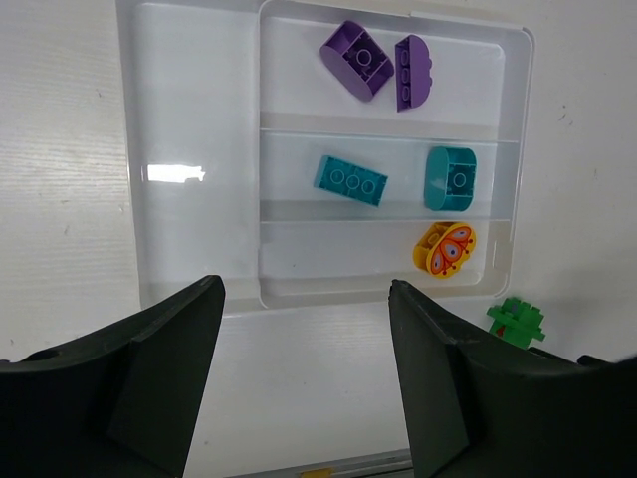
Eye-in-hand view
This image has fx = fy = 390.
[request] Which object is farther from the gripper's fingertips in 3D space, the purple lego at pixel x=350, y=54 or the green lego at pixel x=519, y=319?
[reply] The green lego.
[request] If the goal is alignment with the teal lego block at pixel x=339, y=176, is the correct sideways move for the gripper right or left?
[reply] Right.
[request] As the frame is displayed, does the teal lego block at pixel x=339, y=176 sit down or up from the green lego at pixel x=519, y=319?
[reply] Up.
